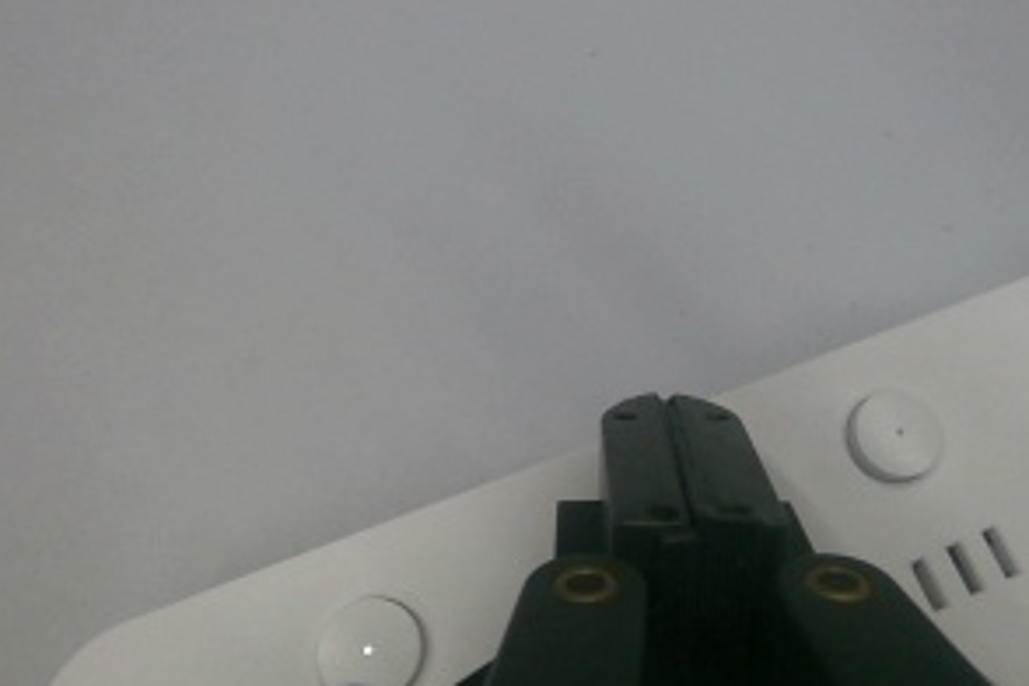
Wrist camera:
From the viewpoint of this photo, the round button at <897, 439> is 4.7 inches away.
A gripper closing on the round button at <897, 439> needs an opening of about 0.6 inches.
